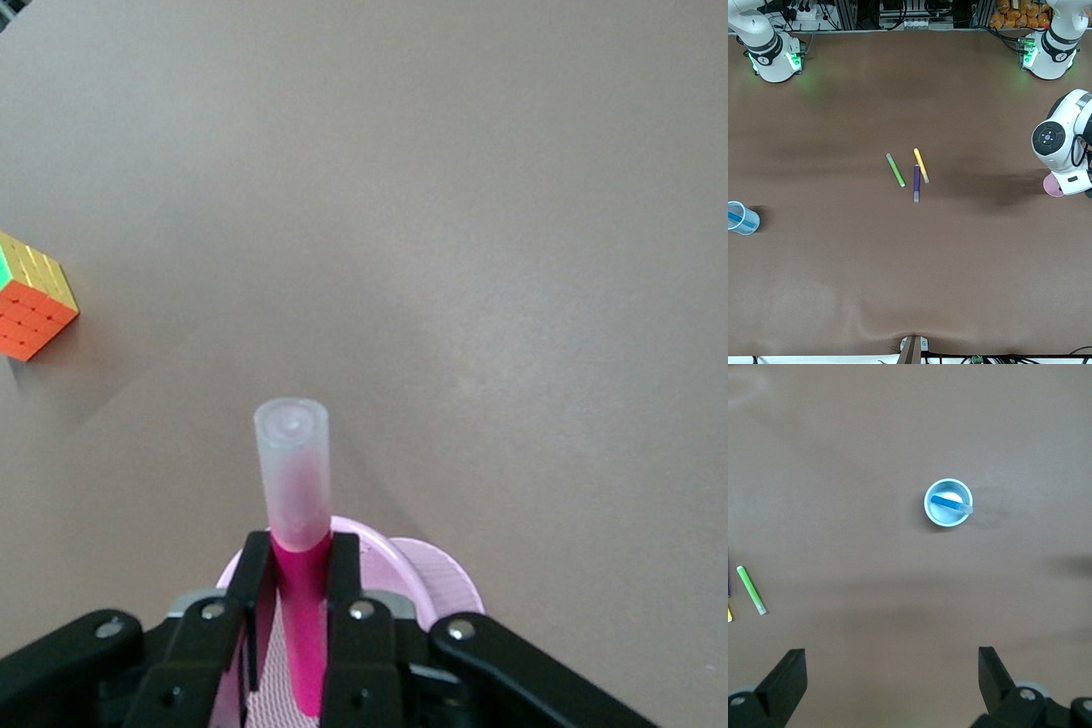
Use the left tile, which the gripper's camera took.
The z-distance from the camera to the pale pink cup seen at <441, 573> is twenty-six centimetres.
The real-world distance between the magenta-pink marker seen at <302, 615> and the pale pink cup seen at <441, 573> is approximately twelve centimetres.
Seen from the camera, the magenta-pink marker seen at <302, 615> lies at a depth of fifteen centimetres.
